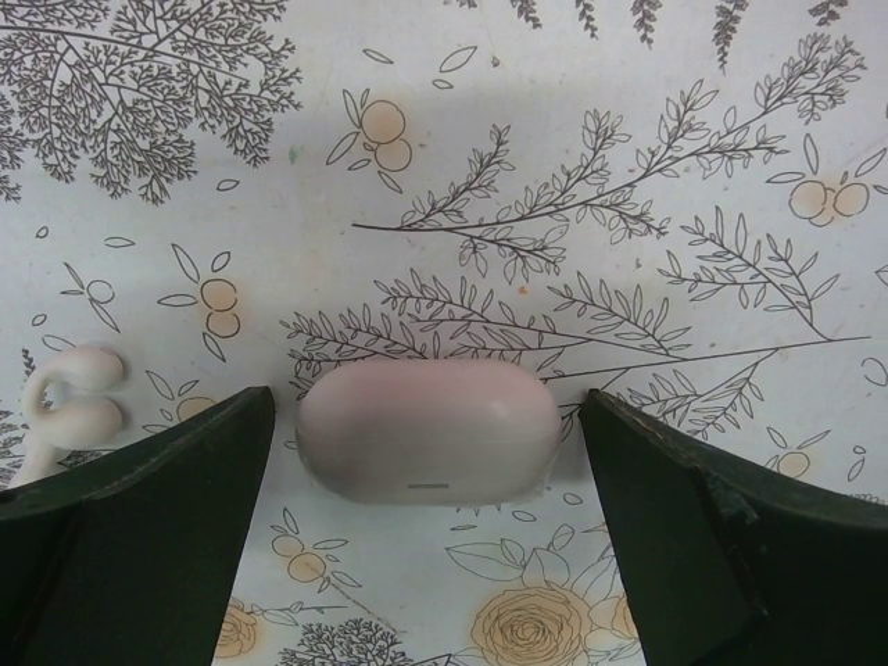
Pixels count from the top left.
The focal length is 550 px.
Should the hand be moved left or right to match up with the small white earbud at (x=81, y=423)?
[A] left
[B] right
[A] left
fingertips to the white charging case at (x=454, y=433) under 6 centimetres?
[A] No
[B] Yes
[B] Yes
